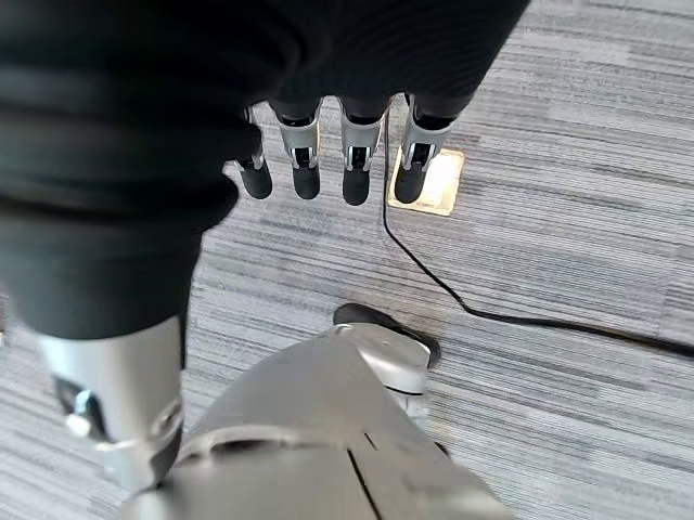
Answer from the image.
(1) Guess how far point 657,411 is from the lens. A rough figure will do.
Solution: 50 cm
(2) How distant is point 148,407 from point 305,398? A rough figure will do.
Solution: 9 cm
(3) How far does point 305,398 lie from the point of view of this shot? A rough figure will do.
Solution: 15 cm
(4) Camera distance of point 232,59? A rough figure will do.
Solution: 5 cm
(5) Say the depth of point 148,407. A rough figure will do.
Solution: 6 cm
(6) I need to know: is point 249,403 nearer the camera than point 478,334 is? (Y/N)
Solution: Y
